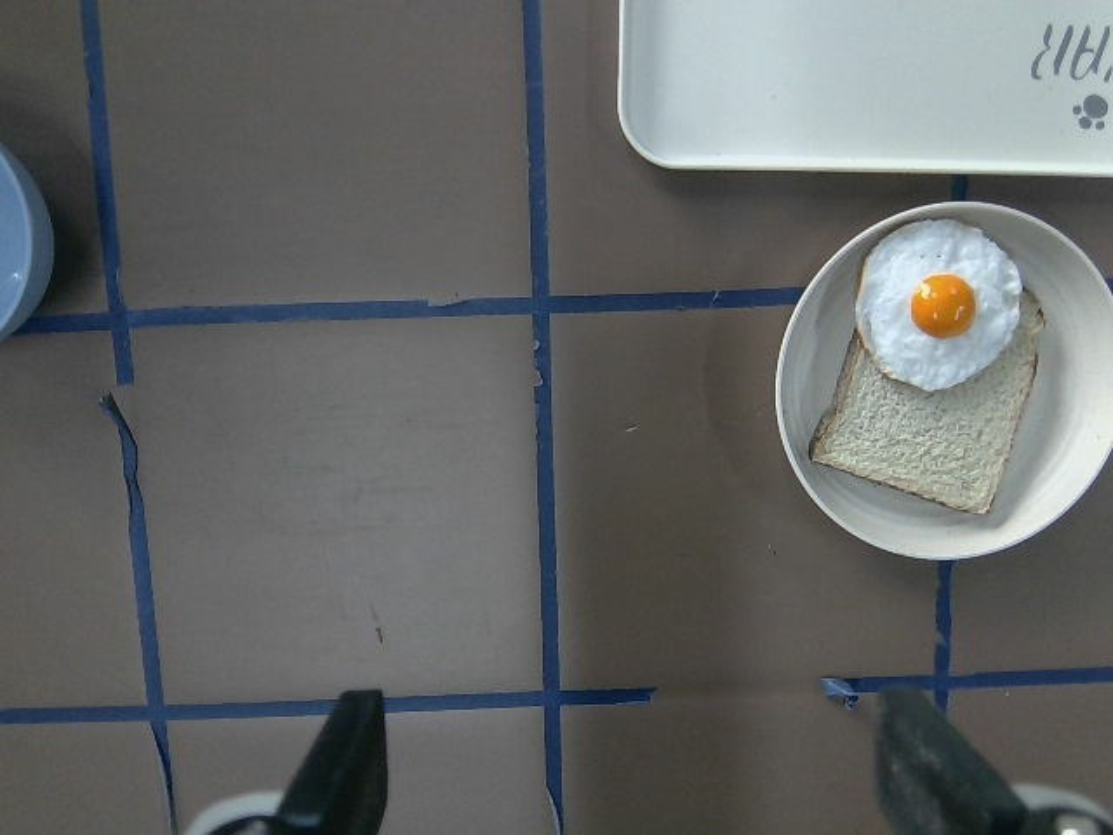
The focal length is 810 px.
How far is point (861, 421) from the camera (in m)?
0.46
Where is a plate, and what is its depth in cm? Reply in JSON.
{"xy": [1065, 435], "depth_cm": 46.9}
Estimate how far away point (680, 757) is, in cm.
50.2
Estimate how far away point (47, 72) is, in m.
0.44
